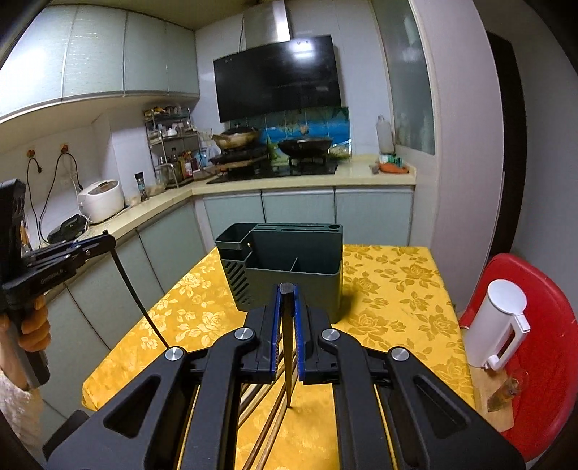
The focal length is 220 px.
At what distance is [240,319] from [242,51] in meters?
1.610

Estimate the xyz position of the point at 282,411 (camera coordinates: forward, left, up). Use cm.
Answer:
(23.4, 0.6, -23.6)

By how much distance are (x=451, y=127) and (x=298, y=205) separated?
775mm

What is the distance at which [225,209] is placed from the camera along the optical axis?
3.924 feet

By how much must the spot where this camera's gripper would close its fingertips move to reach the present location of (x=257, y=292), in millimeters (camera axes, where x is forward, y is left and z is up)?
(264, 54, -63)

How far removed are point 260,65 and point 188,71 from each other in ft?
2.015

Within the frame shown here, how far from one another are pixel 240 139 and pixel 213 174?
1.340 ft

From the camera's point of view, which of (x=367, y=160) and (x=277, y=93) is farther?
(x=367, y=160)

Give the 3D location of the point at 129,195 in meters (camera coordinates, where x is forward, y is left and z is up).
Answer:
(1.121, 0.982, 0.260)

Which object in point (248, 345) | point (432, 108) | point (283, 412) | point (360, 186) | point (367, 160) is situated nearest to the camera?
point (248, 345)

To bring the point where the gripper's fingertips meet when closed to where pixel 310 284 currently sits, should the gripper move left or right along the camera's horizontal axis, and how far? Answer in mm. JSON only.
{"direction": "right", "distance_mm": 36}

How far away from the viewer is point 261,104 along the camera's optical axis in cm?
127.7

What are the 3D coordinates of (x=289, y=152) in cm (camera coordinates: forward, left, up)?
(115.5, -1.5, 46.6)

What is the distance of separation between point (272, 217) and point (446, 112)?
36.54 inches

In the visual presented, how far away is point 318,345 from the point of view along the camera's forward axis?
0.228ft

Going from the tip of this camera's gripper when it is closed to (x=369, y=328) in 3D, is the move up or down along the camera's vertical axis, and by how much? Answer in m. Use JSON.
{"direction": "down", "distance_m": 0.123}

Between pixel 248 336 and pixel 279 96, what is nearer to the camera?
pixel 248 336

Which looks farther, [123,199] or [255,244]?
[123,199]

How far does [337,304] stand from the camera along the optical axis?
0.356 meters

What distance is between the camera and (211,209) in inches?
48.05

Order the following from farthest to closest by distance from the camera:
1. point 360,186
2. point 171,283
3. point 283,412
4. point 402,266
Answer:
point 171,283 → point 360,186 → point 402,266 → point 283,412

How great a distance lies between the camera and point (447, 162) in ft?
1.886

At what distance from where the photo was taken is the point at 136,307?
2.633 ft

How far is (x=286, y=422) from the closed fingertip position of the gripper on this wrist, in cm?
22.6

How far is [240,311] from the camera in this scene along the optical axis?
0.434 metres

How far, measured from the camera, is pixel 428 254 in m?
0.514

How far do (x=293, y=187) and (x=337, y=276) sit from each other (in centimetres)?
78.6
